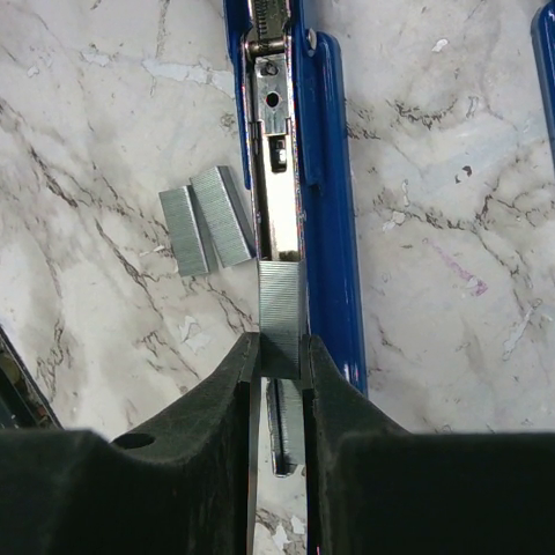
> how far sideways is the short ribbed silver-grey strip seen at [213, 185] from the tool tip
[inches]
left by 1.1
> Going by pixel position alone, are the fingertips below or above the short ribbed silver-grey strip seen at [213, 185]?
below
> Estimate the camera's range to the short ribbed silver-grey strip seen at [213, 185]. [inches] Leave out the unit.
7.0
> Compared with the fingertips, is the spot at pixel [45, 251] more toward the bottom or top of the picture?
top
